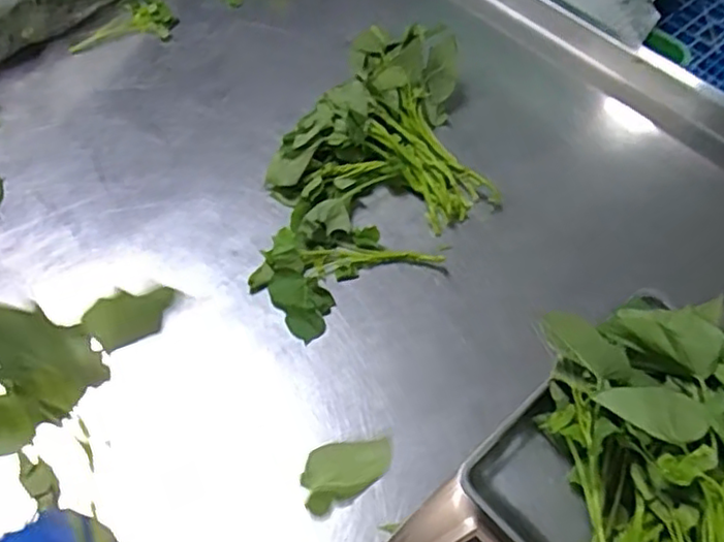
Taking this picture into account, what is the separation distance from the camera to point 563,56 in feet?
2.983

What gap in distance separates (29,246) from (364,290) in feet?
1.162

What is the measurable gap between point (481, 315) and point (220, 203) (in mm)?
309

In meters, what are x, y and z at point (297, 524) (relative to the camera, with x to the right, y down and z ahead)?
(-0.056, 0.221, 0.596)

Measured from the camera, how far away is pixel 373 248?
2.377 feet

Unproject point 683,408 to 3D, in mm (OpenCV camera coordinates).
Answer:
(203, 87, 432)

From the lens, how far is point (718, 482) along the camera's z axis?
428 mm

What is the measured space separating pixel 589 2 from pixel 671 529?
1397 millimetres

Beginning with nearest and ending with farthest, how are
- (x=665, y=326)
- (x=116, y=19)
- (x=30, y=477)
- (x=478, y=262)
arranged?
(x=665, y=326) < (x=30, y=477) < (x=478, y=262) < (x=116, y=19)

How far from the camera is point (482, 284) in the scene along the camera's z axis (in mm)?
710

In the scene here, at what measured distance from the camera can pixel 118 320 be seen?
389 mm

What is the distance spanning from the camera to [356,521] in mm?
589

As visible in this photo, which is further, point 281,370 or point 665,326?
point 281,370

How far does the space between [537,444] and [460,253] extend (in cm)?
26.4

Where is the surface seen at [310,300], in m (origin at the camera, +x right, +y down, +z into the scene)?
(-0.052, 0.030, 0.685)

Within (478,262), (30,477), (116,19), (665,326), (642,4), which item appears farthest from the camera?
(642,4)

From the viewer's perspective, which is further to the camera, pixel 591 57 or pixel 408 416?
pixel 591 57

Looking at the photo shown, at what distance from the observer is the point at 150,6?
888mm

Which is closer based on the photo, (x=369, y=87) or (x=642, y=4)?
(x=369, y=87)

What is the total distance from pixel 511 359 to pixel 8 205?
552mm

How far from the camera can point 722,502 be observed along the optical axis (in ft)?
1.376

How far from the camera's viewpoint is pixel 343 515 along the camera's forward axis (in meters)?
0.593

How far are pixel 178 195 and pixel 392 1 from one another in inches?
15.19
